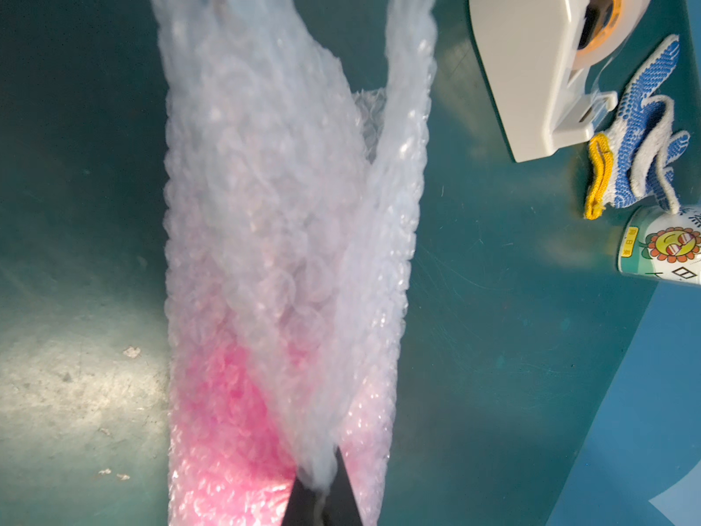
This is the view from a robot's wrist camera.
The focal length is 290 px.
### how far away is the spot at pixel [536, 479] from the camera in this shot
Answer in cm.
Estimated at 42 centimeters.

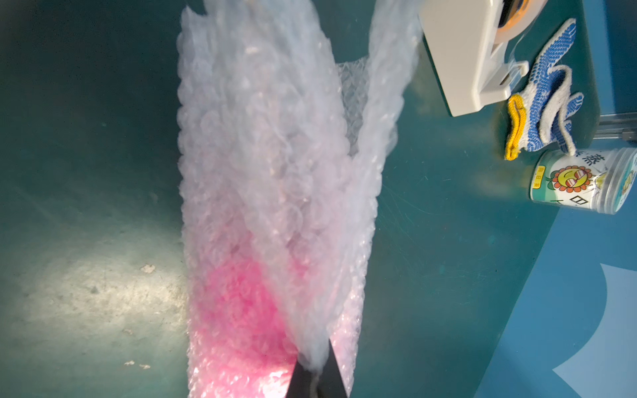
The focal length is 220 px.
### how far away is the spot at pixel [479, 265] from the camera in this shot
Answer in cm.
Estimated at 33 centimeters.

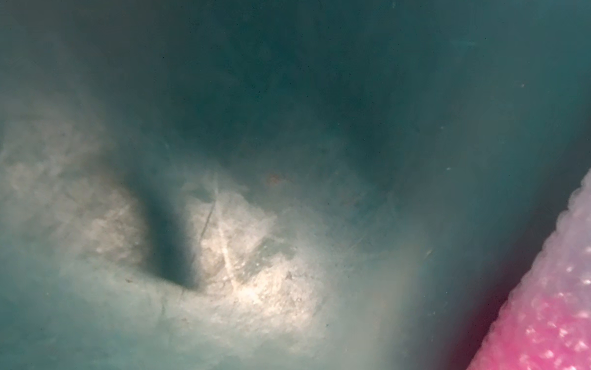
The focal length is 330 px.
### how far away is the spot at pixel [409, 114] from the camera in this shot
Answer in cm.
Estimated at 10 centimeters.

